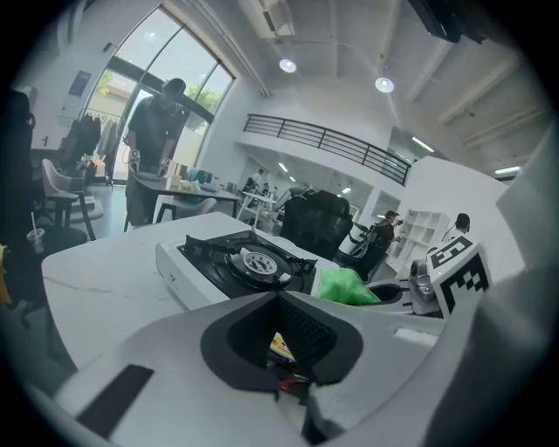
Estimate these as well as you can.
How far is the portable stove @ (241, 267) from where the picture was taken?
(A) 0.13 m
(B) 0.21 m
B
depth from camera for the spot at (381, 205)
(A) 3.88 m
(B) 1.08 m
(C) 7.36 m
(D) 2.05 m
A
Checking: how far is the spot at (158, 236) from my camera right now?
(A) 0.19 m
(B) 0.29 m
B
